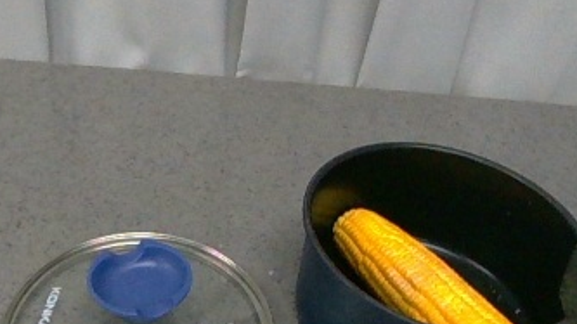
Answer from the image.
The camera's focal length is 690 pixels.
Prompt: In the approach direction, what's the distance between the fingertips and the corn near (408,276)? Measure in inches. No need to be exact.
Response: 9 in

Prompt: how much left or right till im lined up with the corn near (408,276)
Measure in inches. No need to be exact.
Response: 4 in right

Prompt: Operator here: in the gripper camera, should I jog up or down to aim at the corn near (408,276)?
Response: down

